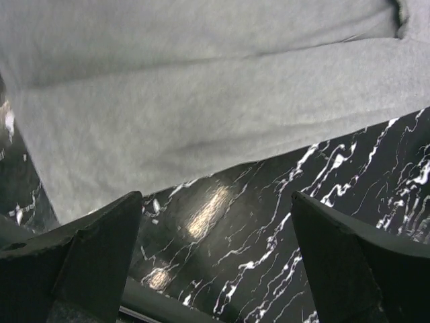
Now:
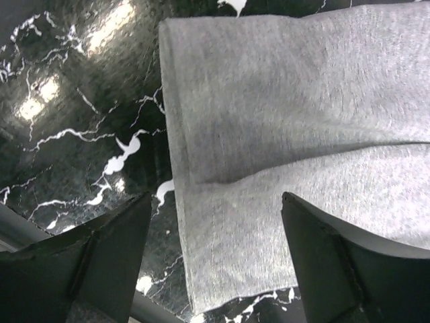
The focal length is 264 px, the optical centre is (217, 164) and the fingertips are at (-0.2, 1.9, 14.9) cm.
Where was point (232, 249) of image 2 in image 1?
[75, 154]
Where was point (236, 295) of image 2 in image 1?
[93, 199]
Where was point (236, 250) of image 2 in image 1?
[80, 155]
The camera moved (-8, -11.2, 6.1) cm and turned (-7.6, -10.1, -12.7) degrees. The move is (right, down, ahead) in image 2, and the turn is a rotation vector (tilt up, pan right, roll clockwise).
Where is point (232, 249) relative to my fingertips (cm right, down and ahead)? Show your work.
Match in image 1: (75, 154)
Lens distortion: small
With the camera's turn undone = (75, 154) rotated by (7.6, 10.1, 12.7) degrees = (137, 96)
Disparity in y = 96 − 249 = -153 px
Pixels from centre = 96 − 164 = -68 px
Depth = (focal length × move down − pixels from centre × move ahead) / disparity = (264 × (-11.2) − (-68) × 6.1) / (-153) = (-2956.8 − (-414.8)) / (-153) = -2542 / (-153) = 16.6 cm
Right of the camera = (x − centre x) × depth / focal length = (232 − 217) × 16.6 / 264 = 0.9 cm
Down from the camera = (y − centre y) × depth / focal length = (249 − 164) × 16.6 / 264 = 5.3 cm
From the fingertips = (right, down, depth) − fingertips = (0.9, 5.3, 16.6) − (-0.2, 1.9, 14.9) = (1.1, 3.4, 1.7) cm
Is that point where the fingertips would close? no
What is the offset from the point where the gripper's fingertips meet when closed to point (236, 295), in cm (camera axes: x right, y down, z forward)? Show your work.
Match in image 1: (93, 199)
Lens distortion: small
With the camera's turn undone = (93, 199) rotated by (7.6, 10.1, 12.7) degrees = (145, 142)
Disparity in y = 142 − 295 = -153 px
Pixels from centre = 142 − 164 = -22 px
Depth = (focal length × move down − pixels from centre × move ahead) / disparity = (264 × (-11.2) − (-22) × 6.1) / (-153) = (-2956.8 − (-134.2)) / (-153) = -2822.6 / (-153) = 18.4 cm
Right of the camera = (x − centre x) × depth / focal length = (236 − 217) × 18.4 / 264 = 1.3 cm
Down from the camera = (y − centre y) × depth / focal length = (295 − 164) × 18.4 / 264 = 9.1 cm
From the fingertips = (right, down, depth) − fingertips = (1.3, 9.1, 18.4) − (-0.2, 1.9, 14.9) = (1.5, 7.2, 3.5) cm
Is that point where the fingertips would close? no
